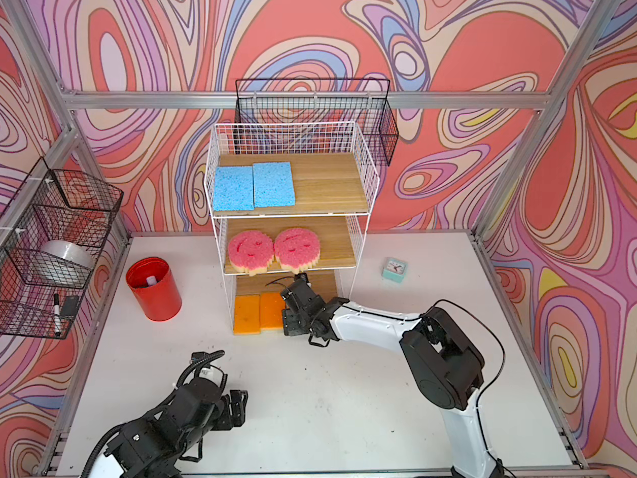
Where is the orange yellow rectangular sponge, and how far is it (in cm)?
(247, 309), 100.4 cm
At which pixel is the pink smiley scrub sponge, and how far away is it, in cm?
(250, 250), 80.6 cm
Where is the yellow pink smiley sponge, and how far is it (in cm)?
(296, 249), 80.6 cm
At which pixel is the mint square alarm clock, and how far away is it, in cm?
(393, 268), 112.2 cm
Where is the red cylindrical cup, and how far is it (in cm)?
(151, 278), 100.5 cm
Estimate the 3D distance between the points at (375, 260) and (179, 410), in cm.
77.7
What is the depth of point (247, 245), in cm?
81.3
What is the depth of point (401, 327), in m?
0.582
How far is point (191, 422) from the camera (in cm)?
58.3
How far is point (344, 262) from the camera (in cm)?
82.4
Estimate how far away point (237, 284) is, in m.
1.072
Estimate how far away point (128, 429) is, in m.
0.553
